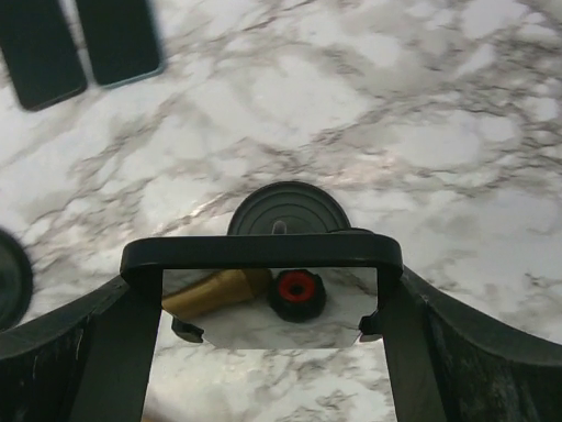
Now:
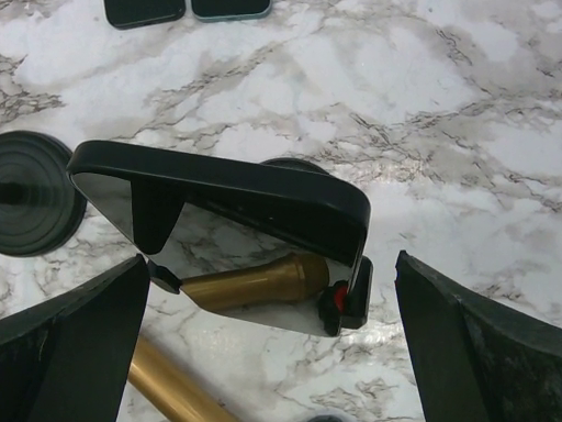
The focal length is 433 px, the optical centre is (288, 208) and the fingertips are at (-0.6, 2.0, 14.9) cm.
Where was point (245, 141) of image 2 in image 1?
[166, 191]
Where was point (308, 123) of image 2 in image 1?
[221, 162]
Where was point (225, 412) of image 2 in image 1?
out of view
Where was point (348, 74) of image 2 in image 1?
[249, 109]
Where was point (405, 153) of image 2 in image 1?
[316, 171]
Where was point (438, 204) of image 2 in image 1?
[357, 213]
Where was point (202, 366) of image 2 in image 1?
[169, 410]
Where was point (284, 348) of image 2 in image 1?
[242, 378]
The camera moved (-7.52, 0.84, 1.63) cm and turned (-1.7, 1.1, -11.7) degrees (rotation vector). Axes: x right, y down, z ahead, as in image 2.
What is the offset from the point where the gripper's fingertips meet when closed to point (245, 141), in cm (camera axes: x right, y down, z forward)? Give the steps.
Same point in image 1: (166, 191)
Lens distortion: small
Without the rotation = (166, 191) rotated by (1.7, -1.1, 11.7) degrees = (164, 153)
Disparity in x = 164 − 245 = -81 px
Pixels from centre = 164 − 288 = -124 px
Depth = (focal length × move right − pixels from centre × move ahead) / disparity = (433 × (-7.52) − (-124) × 1.63) / (-81) = (-3256.16 − (-202.12)) / (-81) = -3054.04 / (-81) = 37.7 cm
Right of the camera = (x − centre x) × depth / focal length = (245 − 288) × 37.7 / 433 = -3.7 cm
Down from the camera = (y − centre y) × depth / focal length = (141 − 208) × 37.7 / 433 = -5.8 cm
From the fingertips = (right, down, depth) − fingertips = (-3.7, -5.8, 37.7) − (-0.6, 2.0, 14.9) = (-3.1, -7.8, 22.8) cm
Between the fingers? no
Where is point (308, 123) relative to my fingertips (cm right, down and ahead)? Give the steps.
Same point in image 1: (221, 162)
Lens distortion: small
Without the rotation = (221, 162) rotated by (1.7, -1.1, 11.7) degrees = (224, 135)
Disparity in x = 224 − 308 = -84 px
Pixels from centre = 224 − 288 = -64 px
Depth = (focal length × move right − pixels from centre × move ahead) / disparity = (433 × (-7.52) − (-64) × 1.63) / (-84) = (-3256.16 − (-104.32)) / (-84) = -3151.84 / (-84) = 37.5 cm
Right of the camera = (x − centre x) × depth / focal length = (308 − 288) × 37.5 / 433 = 1.7 cm
Down from the camera = (y − centre y) × depth / focal length = (123 − 208) × 37.5 / 433 = -7.4 cm
From the fingertips = (right, down, depth) − fingertips = (1.7, -7.4, 37.5) − (-0.6, 2.0, 14.9) = (2.3, -9.4, 22.6) cm
Between the fingers? no
